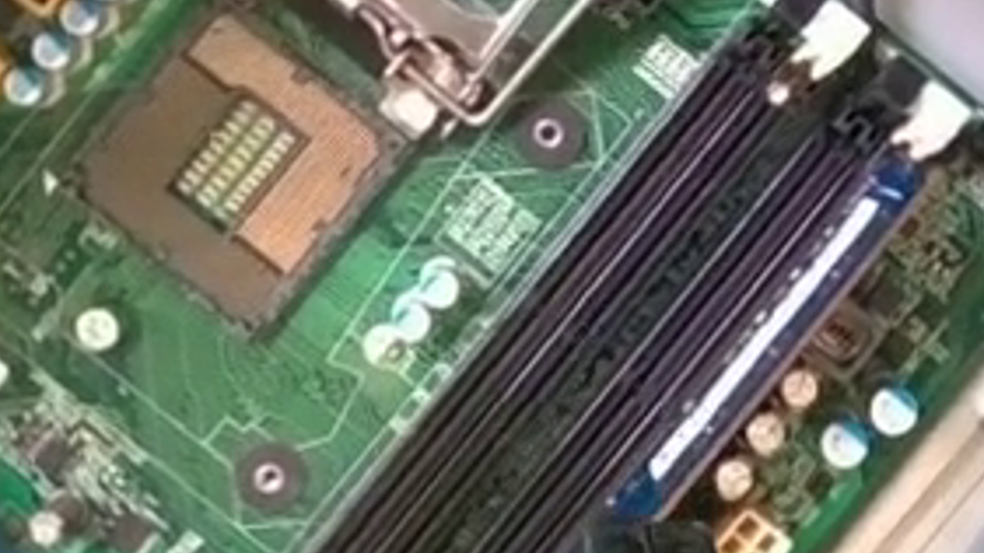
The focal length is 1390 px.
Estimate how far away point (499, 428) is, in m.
0.228
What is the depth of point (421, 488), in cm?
23.0
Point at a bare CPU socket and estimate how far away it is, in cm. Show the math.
Pixel: (253, 162)
Endpoints: (145, 89), (331, 243)
Size in pixels = √((331 - 145)² + (243 - 89)²) = 241 px
Physical size ≈ 4.0 cm
Depth = focal length · physical size / size in pixels = 1390 · 4.0 / 241 = 23.1 cm
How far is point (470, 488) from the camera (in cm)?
23.0
